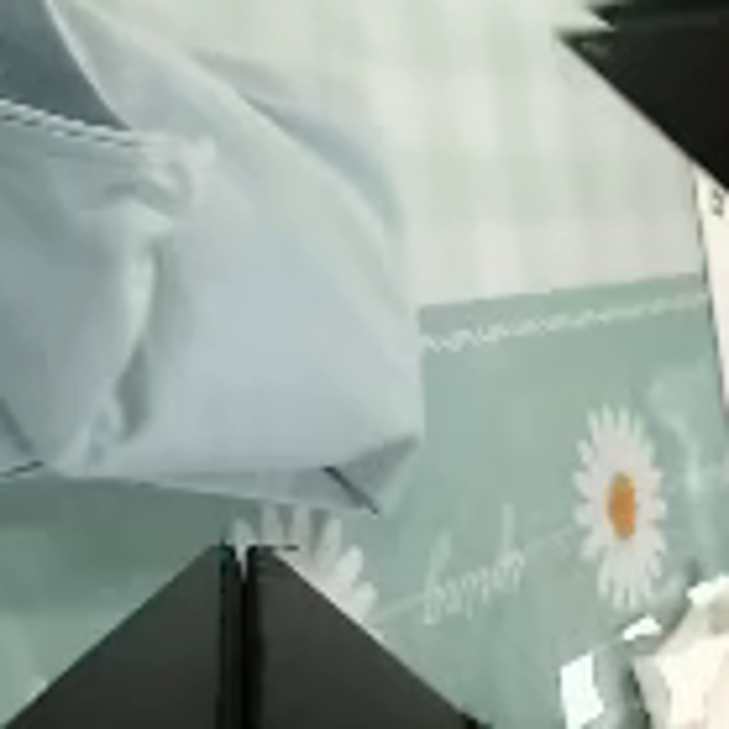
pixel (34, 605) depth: 0.409 metres
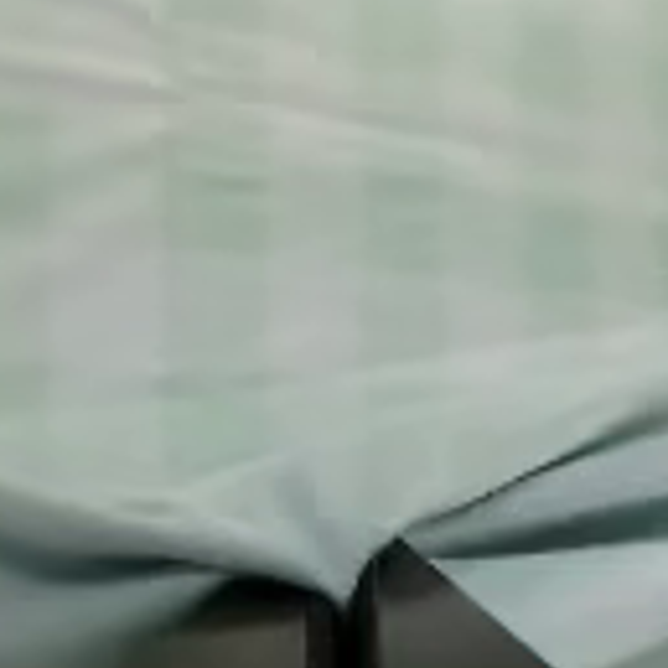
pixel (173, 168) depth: 0.425 metres
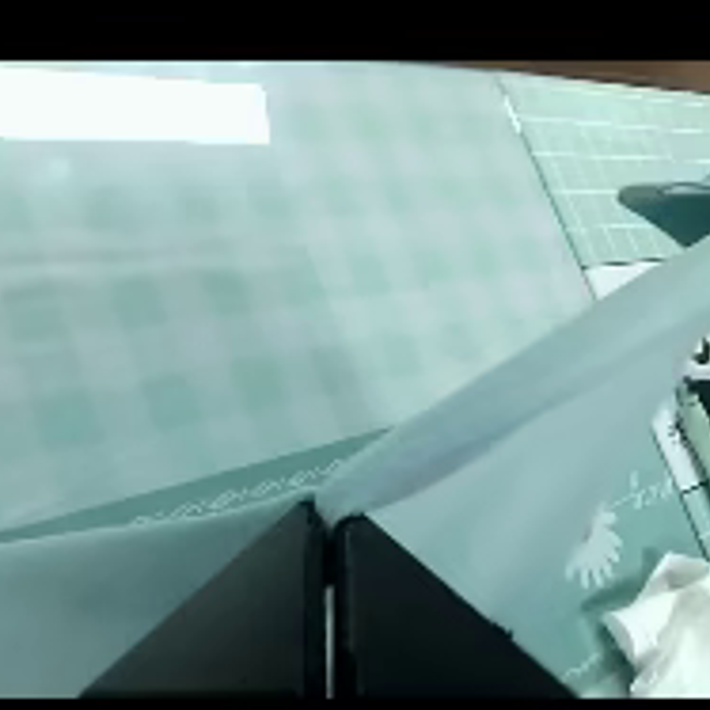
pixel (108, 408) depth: 0.609 metres
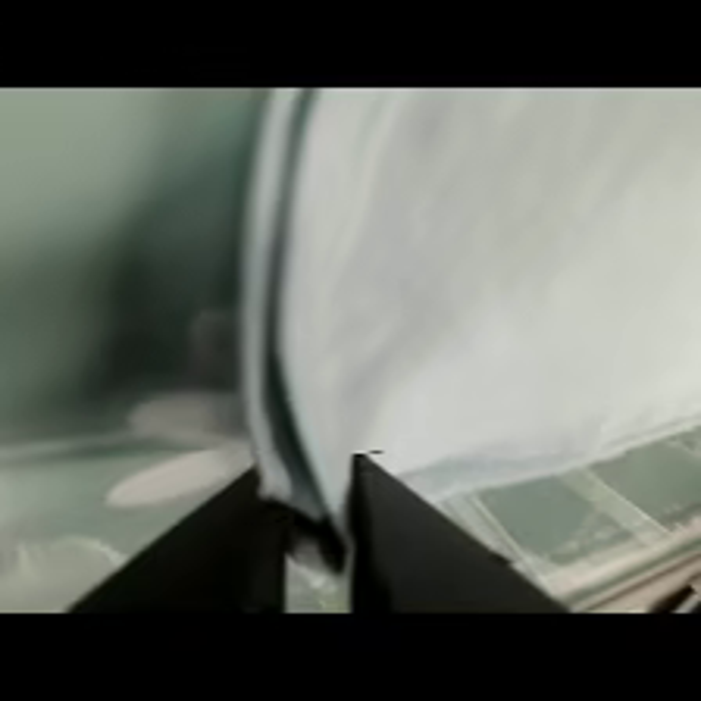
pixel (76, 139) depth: 0.103 metres
